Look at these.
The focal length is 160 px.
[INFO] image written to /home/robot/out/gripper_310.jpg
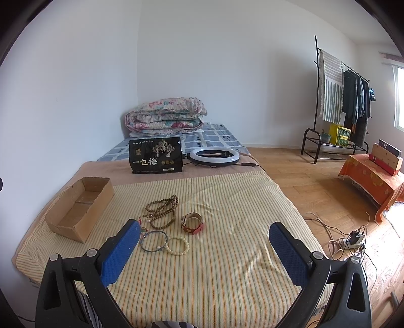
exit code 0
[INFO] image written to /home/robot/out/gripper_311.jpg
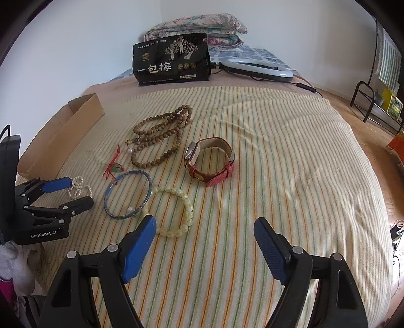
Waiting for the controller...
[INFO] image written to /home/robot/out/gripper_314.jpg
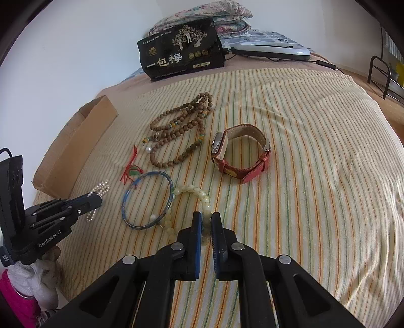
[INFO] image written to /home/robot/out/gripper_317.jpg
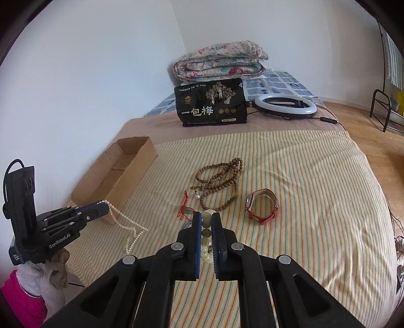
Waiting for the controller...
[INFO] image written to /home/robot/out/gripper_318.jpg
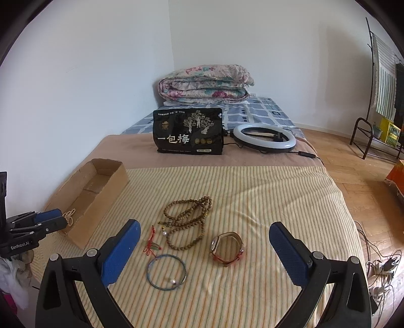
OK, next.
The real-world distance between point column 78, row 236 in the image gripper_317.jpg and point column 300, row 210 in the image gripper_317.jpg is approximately 333 millimeters.
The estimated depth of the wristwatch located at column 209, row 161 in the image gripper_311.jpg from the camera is 194 millimeters.
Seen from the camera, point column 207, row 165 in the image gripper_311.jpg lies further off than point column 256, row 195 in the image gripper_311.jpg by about 29 millimeters.
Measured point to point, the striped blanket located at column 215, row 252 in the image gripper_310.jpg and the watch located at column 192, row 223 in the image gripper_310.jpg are 109 millimeters apart.
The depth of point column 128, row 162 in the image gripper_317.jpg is 448 millimeters.
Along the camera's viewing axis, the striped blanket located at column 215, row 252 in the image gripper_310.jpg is 317 millimeters out.
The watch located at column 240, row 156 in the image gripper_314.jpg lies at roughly 159 millimeters from the camera.
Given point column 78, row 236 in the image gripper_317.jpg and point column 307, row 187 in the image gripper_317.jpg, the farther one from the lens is point column 307, row 187 in the image gripper_317.jpg.
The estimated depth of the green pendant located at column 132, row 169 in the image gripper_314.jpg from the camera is 188 millimeters.
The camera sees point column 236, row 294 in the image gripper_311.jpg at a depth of 103 millimeters.
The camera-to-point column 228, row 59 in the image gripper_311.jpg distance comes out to 452 millimeters.
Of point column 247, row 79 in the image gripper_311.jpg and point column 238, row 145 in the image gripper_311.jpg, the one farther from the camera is point column 247, row 79 in the image gripper_311.jpg.
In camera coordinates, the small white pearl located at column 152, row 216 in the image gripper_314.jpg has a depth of 142 millimeters.
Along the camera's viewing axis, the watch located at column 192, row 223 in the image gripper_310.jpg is 400 millimeters out.
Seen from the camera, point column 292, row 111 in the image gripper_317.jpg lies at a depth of 412 millimeters.
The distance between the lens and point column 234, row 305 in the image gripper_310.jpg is 204 millimeters.
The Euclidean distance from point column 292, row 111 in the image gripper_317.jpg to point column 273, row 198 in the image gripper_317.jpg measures 338 millimeters.
